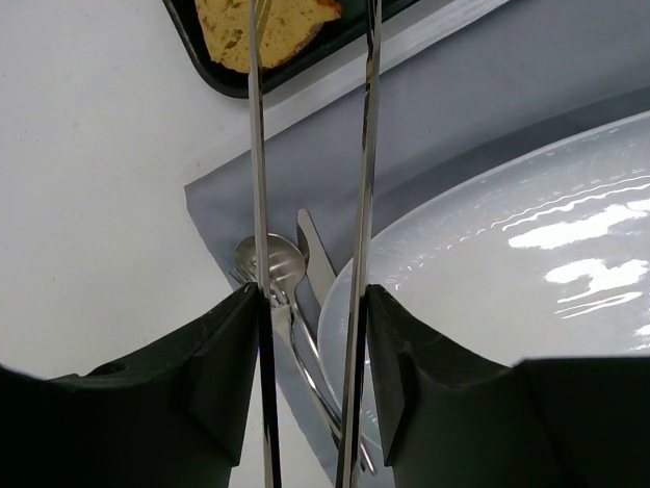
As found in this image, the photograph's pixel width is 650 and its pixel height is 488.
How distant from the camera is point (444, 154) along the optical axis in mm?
230

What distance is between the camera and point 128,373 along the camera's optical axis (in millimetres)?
71

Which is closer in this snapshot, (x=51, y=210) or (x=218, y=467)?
(x=218, y=467)

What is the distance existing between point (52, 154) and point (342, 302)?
0.899ft

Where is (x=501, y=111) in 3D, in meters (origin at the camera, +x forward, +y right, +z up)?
(0.215, 0.094, 0.070)

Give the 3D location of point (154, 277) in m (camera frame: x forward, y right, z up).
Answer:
(0.335, -0.141, -0.027)

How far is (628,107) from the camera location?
19.8cm

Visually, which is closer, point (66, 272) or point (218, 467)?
point (218, 467)

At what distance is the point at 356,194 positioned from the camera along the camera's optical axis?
256 mm

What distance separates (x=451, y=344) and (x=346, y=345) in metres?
0.166

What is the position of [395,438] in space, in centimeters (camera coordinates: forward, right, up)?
(8.1, 1.4, -3.9)

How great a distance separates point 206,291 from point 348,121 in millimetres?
174

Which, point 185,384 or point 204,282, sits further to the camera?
point 204,282

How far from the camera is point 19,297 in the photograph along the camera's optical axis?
395mm

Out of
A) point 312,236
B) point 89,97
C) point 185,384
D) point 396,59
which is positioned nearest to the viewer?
point 185,384

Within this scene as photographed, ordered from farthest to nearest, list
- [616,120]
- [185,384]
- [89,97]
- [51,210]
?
[51,210] → [89,97] → [616,120] → [185,384]

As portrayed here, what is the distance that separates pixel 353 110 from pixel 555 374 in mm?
225

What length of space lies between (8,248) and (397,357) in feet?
1.427

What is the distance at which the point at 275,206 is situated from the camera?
27.5 centimetres

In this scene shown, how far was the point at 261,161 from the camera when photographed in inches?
10.39

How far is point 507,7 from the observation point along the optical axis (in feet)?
0.665

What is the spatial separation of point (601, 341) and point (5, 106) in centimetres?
47.1

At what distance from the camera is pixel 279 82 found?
0.241 metres
